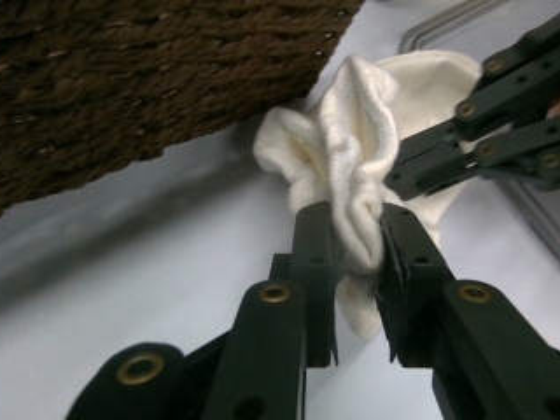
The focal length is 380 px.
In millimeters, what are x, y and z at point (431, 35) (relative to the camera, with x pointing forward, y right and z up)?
(234, 97, 112)

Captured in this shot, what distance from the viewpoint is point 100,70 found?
4.11 inches

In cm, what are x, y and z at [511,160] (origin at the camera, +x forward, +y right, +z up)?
(14.1, 9.1, 2.0)

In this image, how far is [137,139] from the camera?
0.430 feet

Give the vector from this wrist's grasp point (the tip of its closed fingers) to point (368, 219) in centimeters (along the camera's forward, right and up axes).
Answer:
(-2.1, 0.1, 0.5)

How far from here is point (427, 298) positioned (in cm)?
7.0

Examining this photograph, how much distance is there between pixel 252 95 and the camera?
0.151 meters

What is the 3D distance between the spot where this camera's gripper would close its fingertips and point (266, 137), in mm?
47

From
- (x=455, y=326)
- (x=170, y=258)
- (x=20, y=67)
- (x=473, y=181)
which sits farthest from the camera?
(x=473, y=181)

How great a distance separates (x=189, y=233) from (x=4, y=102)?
68mm

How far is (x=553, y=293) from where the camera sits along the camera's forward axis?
0.622ft

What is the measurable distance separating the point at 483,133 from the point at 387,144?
87 mm

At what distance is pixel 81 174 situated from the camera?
0.128 meters

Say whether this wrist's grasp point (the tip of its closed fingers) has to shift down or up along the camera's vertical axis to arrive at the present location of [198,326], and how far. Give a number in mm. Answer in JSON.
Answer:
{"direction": "down", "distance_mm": 33}

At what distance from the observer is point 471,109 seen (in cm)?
15.3

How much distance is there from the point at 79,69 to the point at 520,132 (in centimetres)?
14.9

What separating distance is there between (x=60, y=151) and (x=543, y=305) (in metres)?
0.222

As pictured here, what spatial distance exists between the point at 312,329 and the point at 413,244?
0.095 feet

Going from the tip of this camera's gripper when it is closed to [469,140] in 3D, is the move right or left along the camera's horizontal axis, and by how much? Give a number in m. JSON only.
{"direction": "right", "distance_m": 0.064}

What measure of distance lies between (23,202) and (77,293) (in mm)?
35

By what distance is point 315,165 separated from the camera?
0.374 ft

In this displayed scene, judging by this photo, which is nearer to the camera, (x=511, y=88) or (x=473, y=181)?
(x=511, y=88)

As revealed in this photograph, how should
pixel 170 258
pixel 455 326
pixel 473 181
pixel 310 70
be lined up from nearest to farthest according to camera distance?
pixel 455 326 → pixel 170 258 → pixel 310 70 → pixel 473 181

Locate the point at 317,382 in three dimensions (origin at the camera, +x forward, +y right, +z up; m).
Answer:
(0.139, 0.014, -0.064)

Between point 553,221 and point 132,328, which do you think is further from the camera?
point 553,221

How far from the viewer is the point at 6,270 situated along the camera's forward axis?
12.5 cm
